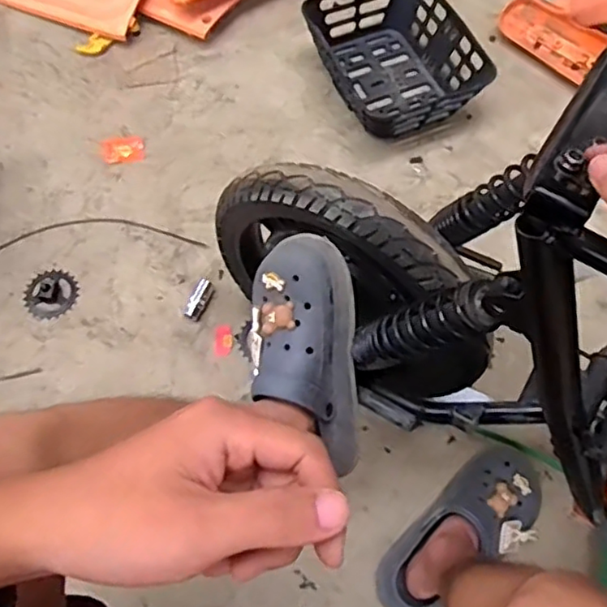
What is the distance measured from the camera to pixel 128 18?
3.931 feet

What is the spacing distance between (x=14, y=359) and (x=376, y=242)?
0.651 m

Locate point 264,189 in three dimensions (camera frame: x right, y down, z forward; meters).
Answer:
(-0.043, -0.128, 0.669)

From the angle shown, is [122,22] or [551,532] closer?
[551,532]

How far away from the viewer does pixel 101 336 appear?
96.9 centimetres

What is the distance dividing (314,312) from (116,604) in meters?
0.505

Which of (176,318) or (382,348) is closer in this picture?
(382,348)

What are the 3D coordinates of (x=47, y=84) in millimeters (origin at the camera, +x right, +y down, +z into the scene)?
(-512, -438, 1181)

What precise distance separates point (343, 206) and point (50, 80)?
2.835ft

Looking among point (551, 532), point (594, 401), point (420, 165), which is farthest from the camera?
point (420, 165)

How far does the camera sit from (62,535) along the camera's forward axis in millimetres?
227

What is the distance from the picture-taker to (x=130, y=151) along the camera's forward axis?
1.119 metres

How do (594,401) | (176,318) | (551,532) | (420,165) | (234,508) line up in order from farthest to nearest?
(420,165)
(176,318)
(551,532)
(594,401)
(234,508)

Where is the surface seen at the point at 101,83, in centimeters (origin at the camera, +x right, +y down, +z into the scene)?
(-40.1, -43.9, 117.6)

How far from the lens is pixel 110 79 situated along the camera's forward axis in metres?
1.181

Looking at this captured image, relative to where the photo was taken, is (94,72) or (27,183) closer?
(27,183)

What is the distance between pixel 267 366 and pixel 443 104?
73.1cm

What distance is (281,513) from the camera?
226 mm

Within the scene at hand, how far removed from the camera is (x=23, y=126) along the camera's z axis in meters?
1.131

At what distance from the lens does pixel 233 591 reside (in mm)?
829

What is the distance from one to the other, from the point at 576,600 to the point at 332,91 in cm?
98.7

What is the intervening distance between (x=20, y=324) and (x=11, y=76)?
55.9 centimetres

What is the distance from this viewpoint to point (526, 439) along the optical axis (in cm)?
91.1
